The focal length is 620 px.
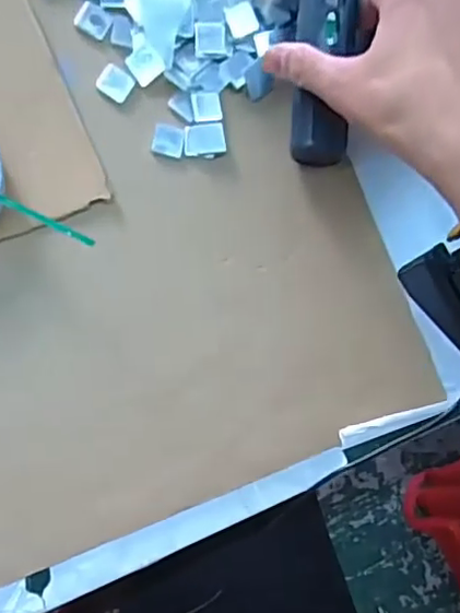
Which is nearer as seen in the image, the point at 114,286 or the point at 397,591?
the point at 114,286

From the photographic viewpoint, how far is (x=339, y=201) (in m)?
0.467

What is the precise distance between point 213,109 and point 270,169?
0.055 metres

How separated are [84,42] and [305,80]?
0.154m

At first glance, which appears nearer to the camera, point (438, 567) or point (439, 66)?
point (439, 66)

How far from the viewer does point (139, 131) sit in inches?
17.89

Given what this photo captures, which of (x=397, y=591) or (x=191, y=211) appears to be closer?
(x=191, y=211)

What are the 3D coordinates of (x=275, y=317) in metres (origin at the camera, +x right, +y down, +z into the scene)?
(0.031, 0.011, 0.437)

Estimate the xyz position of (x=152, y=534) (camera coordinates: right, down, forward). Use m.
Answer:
(-0.051, 0.149, 0.381)

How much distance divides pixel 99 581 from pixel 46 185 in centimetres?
26.0

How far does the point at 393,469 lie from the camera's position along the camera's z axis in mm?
1165

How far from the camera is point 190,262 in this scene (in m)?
0.433

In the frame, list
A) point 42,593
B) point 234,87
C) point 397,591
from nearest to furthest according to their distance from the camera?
point 42,593 → point 234,87 → point 397,591

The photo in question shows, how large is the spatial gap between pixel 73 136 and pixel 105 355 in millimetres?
145

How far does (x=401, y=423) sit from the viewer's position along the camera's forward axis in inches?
16.45

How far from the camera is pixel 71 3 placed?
469mm

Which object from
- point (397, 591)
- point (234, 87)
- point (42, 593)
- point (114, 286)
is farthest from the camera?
point (397, 591)

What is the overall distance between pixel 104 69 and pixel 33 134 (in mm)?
67

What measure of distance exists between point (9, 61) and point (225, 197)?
16.5 centimetres

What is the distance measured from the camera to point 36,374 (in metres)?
0.417

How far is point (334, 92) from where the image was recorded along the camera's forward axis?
15.70 inches

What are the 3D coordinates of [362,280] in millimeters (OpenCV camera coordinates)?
(92, -14, 452)

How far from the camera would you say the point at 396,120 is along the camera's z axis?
14.39 inches
